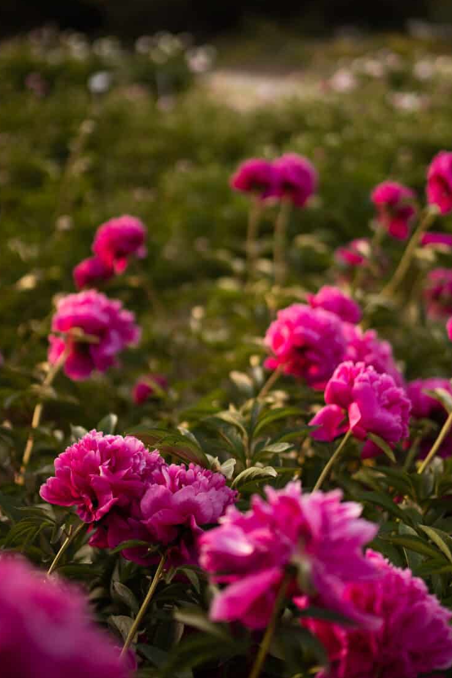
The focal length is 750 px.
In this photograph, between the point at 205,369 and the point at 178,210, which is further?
the point at 178,210

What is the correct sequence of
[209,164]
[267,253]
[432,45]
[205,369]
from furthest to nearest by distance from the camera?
[432,45] → [209,164] → [267,253] → [205,369]

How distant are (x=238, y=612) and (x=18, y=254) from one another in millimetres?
2837

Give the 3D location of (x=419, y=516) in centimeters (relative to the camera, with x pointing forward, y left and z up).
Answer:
(110, -29, -26)

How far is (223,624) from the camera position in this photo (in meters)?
0.65

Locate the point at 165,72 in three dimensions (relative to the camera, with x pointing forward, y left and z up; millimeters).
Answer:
(8443, 666, 2946)

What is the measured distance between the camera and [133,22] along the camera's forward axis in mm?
15331

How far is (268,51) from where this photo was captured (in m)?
15.1

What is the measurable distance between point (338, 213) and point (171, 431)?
299 centimetres

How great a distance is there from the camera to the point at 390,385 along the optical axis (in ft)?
3.31

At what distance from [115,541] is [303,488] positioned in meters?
0.48

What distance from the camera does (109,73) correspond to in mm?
7927

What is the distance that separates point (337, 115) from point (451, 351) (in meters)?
4.72

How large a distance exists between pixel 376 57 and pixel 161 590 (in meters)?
11.3

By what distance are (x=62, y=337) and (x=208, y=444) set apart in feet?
1.33

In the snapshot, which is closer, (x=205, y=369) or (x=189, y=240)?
(x=205, y=369)

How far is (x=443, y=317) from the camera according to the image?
276 cm

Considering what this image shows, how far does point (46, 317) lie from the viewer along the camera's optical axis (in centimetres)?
272

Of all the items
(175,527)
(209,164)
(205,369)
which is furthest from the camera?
(209,164)

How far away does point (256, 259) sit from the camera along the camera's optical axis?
3.05 metres

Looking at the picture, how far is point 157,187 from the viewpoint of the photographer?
15.5 feet

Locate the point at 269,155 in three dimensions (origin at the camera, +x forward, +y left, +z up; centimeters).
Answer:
(412, -24, 100)

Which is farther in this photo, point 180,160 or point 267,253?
point 180,160
